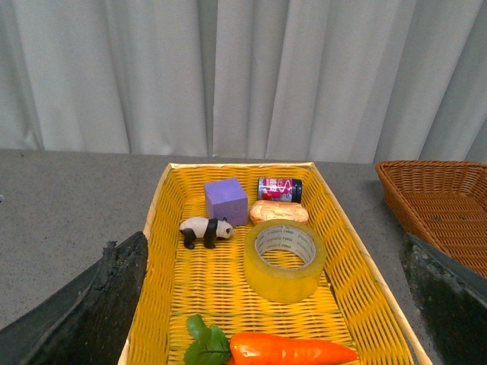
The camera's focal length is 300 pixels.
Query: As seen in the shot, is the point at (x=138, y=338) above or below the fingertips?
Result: below
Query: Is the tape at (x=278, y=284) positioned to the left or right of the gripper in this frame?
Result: right
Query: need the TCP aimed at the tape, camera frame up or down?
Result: down
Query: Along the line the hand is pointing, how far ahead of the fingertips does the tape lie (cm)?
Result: 18.4 cm
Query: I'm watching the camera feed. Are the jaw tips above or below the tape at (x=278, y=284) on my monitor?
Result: above
